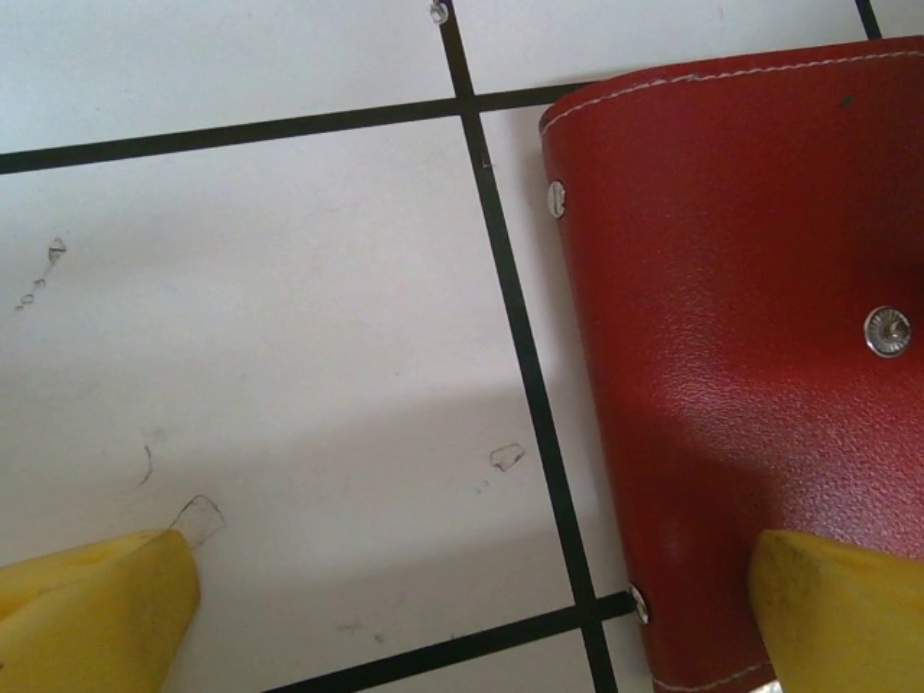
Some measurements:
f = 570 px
What vertical jog, in the end effector's frame, puts the fingertips in line with the red card holder at 737,198?
up by 5.2 cm
The red card holder at 737,198 right of the gripper?
yes
How much does the wrist need to advance for the fingertips to be even with the red card holder at 737,198?
about 2.9 cm
